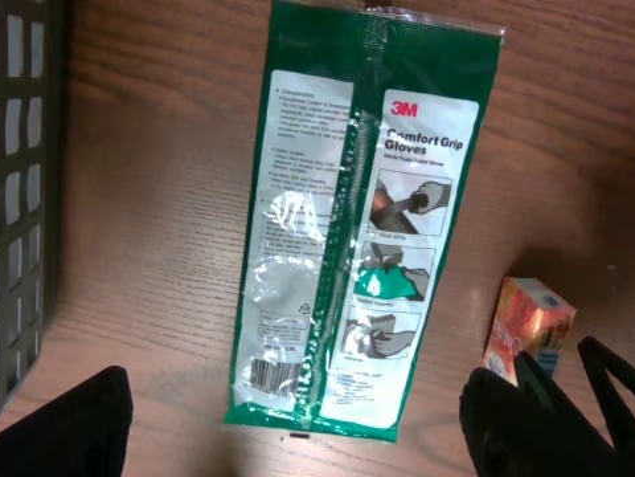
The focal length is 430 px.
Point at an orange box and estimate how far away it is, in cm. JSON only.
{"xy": [535, 316], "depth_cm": 26.1}
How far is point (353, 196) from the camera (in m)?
0.274
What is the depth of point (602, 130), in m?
0.271
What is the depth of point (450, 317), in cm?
31.6
